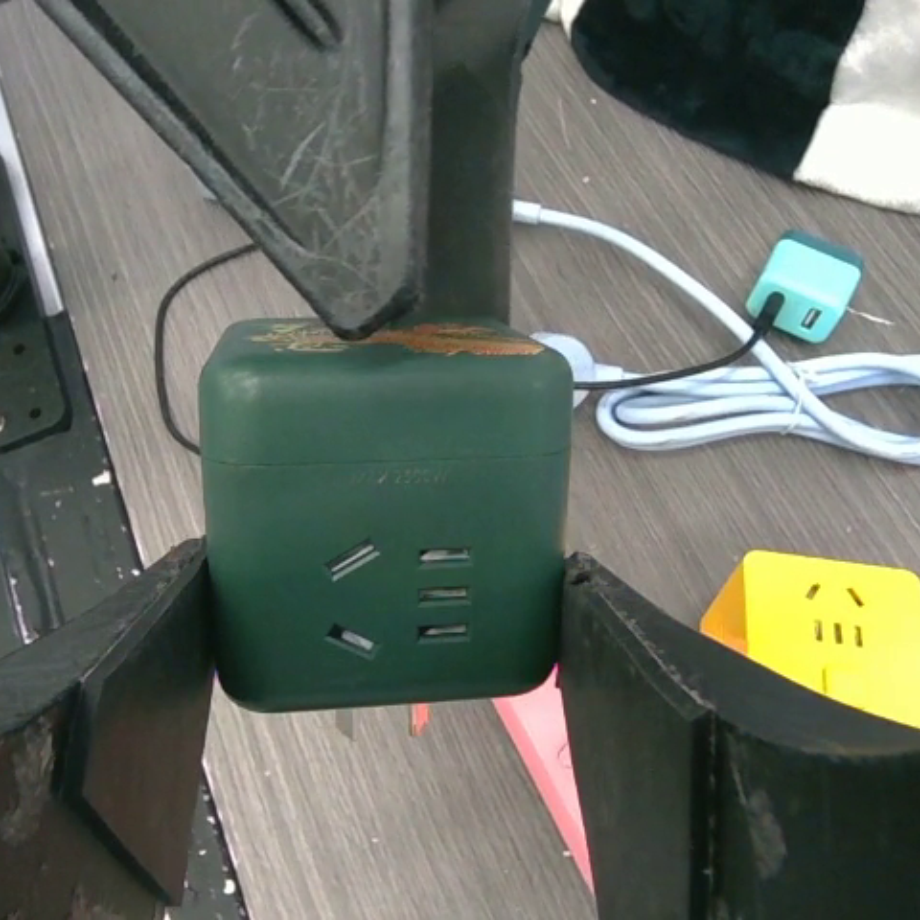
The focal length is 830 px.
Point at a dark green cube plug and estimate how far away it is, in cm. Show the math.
Location: (386, 439)
Opposite edges: (206, 515), (564, 515)
Span in pixels = 564 - 206 = 358 px
Actual span ~ 5.4 cm
Depth = focal length * actual span / span in pixels = 830 * 5.4 / 358 = 12.5 cm
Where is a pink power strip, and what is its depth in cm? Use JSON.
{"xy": [533, 713], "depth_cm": 31.6}
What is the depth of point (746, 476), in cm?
38.3
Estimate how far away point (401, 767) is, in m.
0.348
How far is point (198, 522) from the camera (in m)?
0.395
